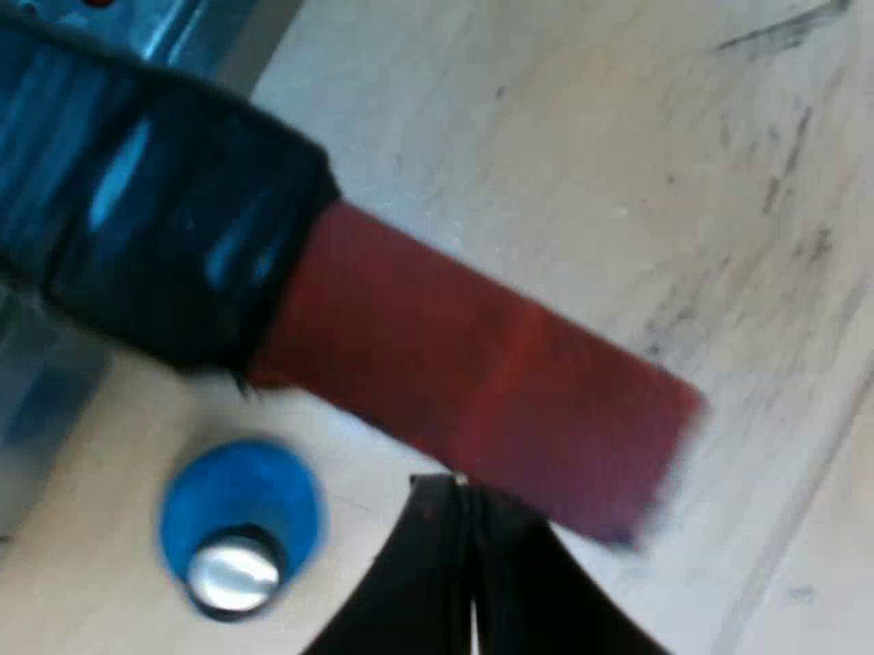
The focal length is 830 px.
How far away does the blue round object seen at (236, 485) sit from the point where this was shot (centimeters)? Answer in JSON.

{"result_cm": 25.7}

